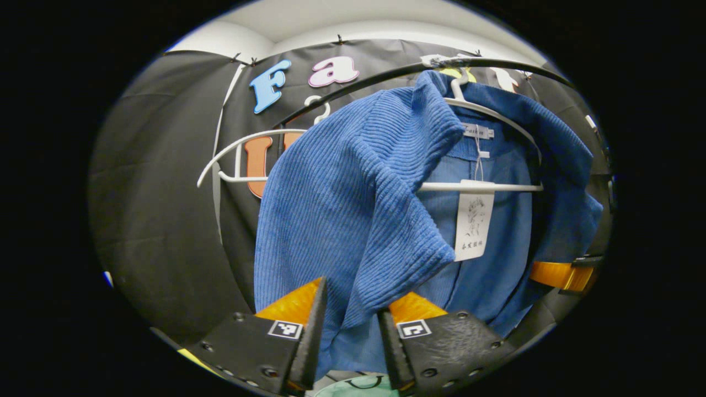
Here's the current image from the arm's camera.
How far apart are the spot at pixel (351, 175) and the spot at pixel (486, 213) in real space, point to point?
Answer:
about 12.4 centimetres
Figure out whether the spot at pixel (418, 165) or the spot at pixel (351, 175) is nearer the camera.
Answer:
the spot at pixel (418, 165)
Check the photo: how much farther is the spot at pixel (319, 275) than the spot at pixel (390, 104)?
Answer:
about 2.5 centimetres
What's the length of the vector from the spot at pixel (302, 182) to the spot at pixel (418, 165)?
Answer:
about 8.5 centimetres
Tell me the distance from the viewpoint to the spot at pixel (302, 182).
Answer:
about 13.0 centimetres
